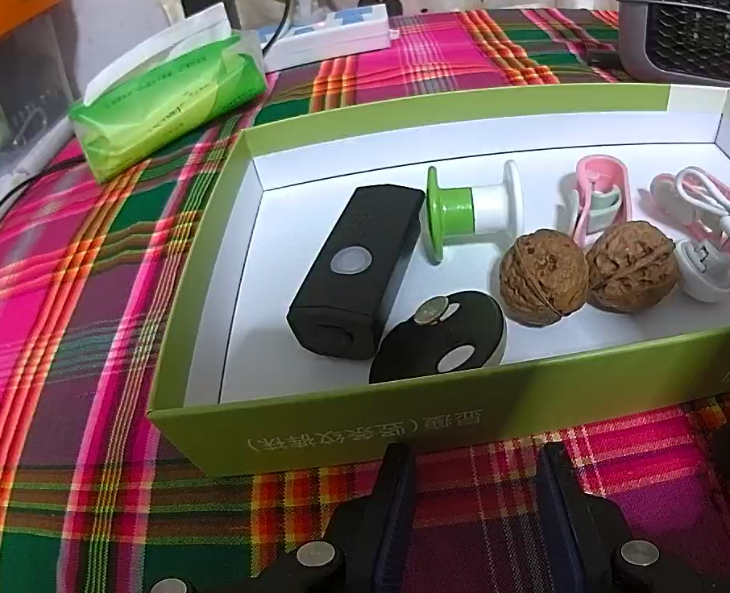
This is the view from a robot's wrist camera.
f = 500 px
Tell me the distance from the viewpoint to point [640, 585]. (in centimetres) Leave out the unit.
6.0

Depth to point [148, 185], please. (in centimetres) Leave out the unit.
27.8

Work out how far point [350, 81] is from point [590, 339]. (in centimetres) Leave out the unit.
26.0

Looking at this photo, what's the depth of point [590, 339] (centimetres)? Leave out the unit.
14.1

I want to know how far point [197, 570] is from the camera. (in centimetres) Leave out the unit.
11.8

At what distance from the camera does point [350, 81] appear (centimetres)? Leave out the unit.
32.6

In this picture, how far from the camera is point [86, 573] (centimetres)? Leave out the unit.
12.2

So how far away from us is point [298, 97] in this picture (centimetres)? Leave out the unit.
32.3

